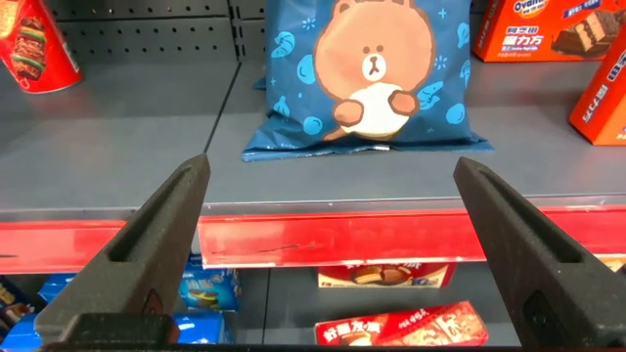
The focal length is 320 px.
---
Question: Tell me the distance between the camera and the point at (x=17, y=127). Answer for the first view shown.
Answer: 332 mm

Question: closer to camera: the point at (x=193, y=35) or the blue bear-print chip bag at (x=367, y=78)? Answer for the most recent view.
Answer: The blue bear-print chip bag at (x=367, y=78)

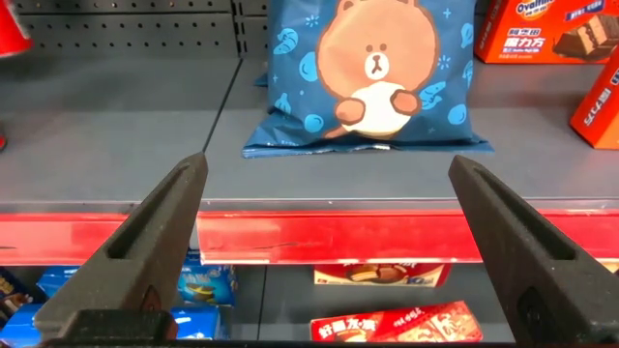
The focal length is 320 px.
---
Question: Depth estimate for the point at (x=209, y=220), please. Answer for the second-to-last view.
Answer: 234 mm

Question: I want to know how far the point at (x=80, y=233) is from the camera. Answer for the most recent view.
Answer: 234 mm

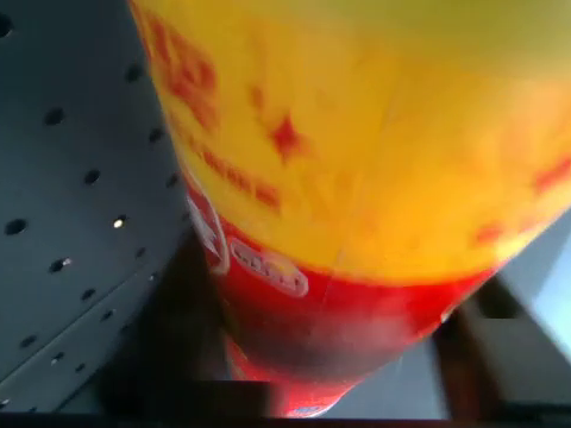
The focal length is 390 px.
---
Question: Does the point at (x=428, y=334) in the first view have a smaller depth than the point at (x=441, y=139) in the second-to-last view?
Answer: No

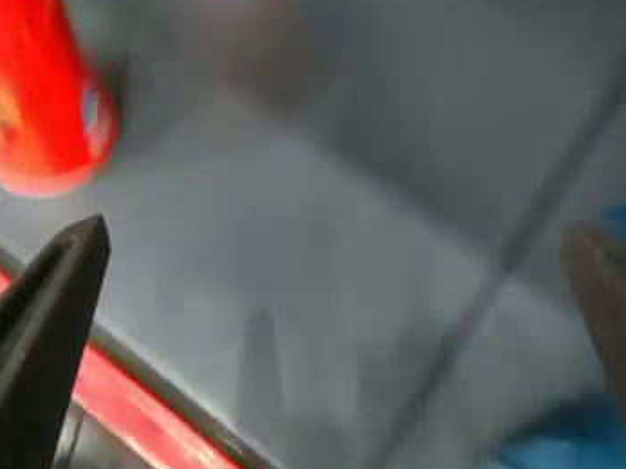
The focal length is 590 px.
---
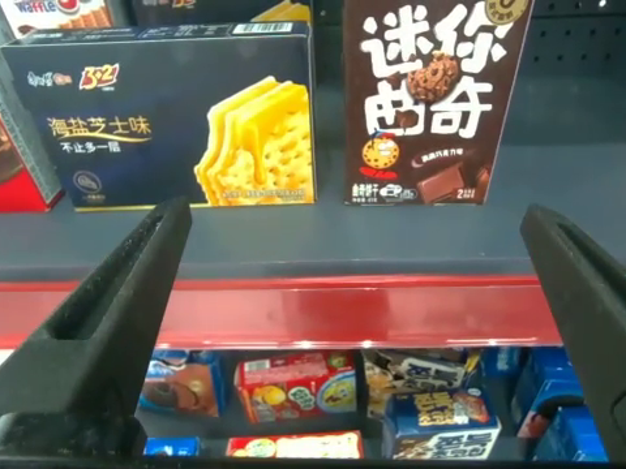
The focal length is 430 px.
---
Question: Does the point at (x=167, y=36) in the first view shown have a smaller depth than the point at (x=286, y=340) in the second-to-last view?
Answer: No

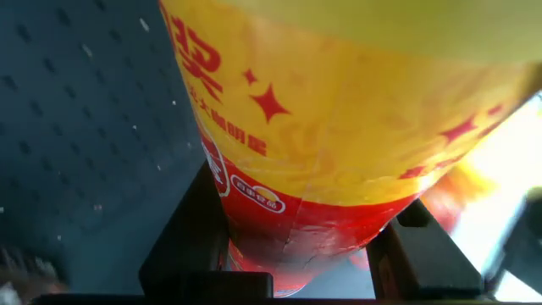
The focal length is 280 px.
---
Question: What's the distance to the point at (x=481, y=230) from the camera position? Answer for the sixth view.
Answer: 421 mm

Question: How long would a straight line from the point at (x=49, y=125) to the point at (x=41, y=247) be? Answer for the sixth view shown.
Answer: 144 mm

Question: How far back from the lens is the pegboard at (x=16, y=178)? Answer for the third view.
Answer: 114 mm

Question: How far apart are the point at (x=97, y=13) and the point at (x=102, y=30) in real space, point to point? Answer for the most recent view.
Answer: 13 mm

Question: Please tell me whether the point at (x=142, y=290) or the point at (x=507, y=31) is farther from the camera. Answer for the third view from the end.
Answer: The point at (x=507, y=31)

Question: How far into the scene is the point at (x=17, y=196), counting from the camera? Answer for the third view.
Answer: 117 mm

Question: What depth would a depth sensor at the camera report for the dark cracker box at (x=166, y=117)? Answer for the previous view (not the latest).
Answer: 244 mm

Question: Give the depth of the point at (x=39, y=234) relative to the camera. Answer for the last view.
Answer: 269 mm

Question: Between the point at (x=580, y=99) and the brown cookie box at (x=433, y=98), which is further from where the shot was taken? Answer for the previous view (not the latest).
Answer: The point at (x=580, y=99)

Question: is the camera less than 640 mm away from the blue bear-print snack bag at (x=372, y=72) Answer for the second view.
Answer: Yes

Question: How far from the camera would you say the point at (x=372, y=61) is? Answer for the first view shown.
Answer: 261 mm

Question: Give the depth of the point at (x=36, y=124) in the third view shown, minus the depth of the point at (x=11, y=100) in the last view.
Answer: -83 mm

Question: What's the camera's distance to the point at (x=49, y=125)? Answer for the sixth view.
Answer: 219 mm

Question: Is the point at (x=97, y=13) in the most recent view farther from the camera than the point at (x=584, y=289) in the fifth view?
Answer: Yes

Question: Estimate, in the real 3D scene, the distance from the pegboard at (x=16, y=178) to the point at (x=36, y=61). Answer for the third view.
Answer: 36 mm

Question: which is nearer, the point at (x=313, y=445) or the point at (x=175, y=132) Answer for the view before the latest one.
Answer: The point at (x=175, y=132)

